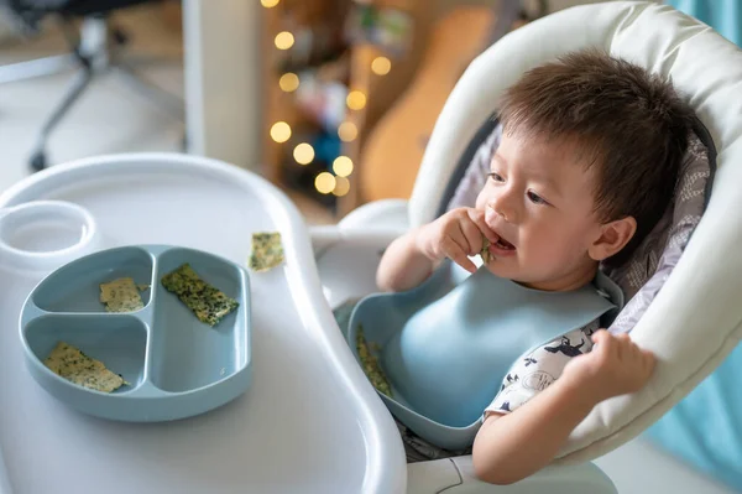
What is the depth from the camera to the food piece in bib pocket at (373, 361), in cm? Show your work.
Opposite edges: (360, 325), (385, 395)
True size across the view ≈ 9.9 cm
Apparent size = √((385 − 360)² + (395 − 325)²) = 74 px
Focal length ≈ 840 px
Depth = focal length × true size ÷ apparent size = 840 × 9.9 ÷ 74 = 112.4 cm
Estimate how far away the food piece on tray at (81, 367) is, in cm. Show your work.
Opposite edges: (50, 351), (118, 389)
True size across the view ≈ 8.2 cm
Apparent size = √((118 − 50)² + (389 − 351)²) = 78 px
Depth = focal length × true size ÷ apparent size = 840 × 8.2 ÷ 78 = 88.3 cm
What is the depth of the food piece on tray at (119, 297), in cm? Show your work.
Opposite edges: (99, 294), (141, 295)
True size across the view ≈ 4.9 cm
Apparent size = √((141 − 99)² + (295 − 294)²) = 42 px
Depth = focal length × true size ÷ apparent size = 840 × 4.9 ÷ 42 = 98.0 cm
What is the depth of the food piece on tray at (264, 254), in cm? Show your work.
Opposite edges: (265, 232), (265, 271)
True size across the view ≈ 5.2 cm
Apparent size = 271 − 232 = 39 px
Depth = focal length × true size ÷ apparent size = 840 × 5.2 ÷ 39 = 112.0 cm
